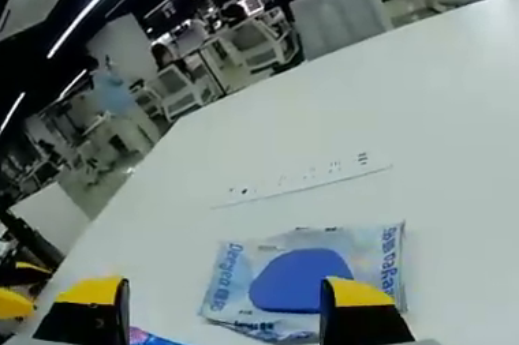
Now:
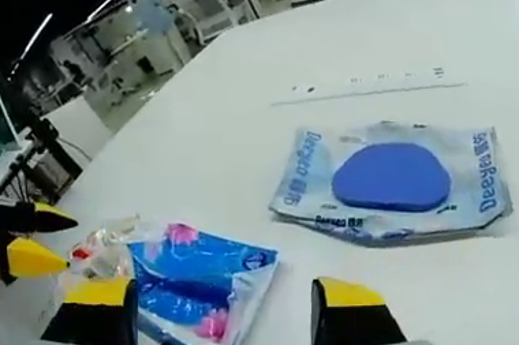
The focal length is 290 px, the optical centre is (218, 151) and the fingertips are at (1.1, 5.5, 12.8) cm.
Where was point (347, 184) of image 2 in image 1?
[261, 292]
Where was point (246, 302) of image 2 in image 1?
out of view
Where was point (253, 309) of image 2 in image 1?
out of view
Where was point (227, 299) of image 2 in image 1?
out of view
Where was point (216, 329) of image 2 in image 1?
out of view
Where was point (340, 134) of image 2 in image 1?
[259, 243]
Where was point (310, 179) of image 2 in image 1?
[232, 288]
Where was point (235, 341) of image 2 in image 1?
out of view
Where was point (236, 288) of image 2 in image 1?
out of view
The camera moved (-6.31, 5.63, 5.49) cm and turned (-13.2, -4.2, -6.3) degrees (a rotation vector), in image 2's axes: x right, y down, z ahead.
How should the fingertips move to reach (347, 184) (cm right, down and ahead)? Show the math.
Match in image 1: (261, 292)
Lens distortion: too large to triangulate
Depth by eye ≈ 24.0 cm
Right of the camera ≈ 11.6 cm
Down from the camera ≈ 3.0 cm
From the fingertips = (right, down, depth) − fingertips = (11.6, 3.0, 24.0) − (1.1, 5.5, 12.8) = (10.5, -2.5, 11.2) cm
If I closed now, would that point be between the fingertips? no
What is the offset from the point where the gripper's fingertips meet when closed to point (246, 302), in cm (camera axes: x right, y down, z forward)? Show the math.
Match in image 1: out of view, so can't triangulate
Depth by eye ≈ 18.5 cm
Right of the camera ≈ 2.0 cm
Down from the camera ≈ 10.7 cm
From the fingertips = (right, down, depth) − fingertips = (2.0, 10.7, 18.5) − (1.1, 5.5, 12.8) = (0.9, 5.2, 5.7) cm
If I closed now, would that point be between the fingertips? no
